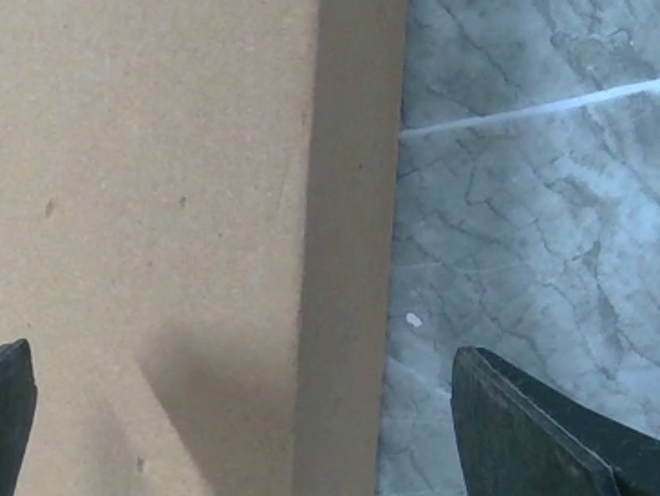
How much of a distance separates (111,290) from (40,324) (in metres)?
0.02

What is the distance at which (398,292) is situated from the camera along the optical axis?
211 millimetres

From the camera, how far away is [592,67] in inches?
7.57

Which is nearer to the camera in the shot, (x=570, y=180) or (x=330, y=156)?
(x=330, y=156)

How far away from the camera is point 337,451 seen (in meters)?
0.18

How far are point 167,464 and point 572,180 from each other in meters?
0.12

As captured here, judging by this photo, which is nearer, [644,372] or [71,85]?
[71,85]

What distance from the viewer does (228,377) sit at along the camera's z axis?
16.0 centimetres

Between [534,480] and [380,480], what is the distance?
0.12 meters

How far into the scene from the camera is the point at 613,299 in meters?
0.19

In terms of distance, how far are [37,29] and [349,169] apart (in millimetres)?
76

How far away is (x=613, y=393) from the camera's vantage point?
0.19m

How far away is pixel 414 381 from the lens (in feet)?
0.69

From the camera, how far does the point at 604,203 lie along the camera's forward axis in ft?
0.63

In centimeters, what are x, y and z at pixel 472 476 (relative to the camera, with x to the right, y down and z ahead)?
(2.4, 3.9, 13.4)

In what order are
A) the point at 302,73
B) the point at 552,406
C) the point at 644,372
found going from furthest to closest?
the point at 644,372, the point at 302,73, the point at 552,406

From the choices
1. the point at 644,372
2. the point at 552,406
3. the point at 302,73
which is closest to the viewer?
the point at 552,406

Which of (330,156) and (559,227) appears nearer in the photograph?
(330,156)

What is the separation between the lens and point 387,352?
0.700 ft

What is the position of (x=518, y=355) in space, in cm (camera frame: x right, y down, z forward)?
(4.7, 2.7, 20.1)

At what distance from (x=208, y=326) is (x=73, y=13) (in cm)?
7.4

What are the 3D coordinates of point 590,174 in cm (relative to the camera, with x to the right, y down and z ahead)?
(6.2, -1.7, 19.3)

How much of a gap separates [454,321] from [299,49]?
8.8 cm
